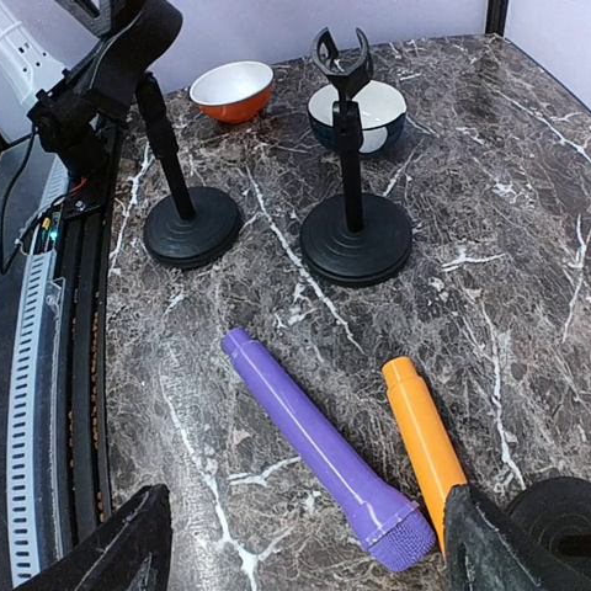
how far in front of the tool tip is the orange microphone near (431, 452), along the approach
14.2 centimetres

how far in front of the tool tip is the purple microphone near (393, 530), along the approach
9.0 centimetres

What's the vertical misalignment between the gripper heading and the purple microphone near (393, 530), seen in the wrist cam?
down by 15.1 centimetres

For alignment with the purple microphone near (393, 530), what lateral step should the arm take?
right by 5.5 centimetres

Is the orange microphone near (431, 452) to the gripper's left or to its right?
right

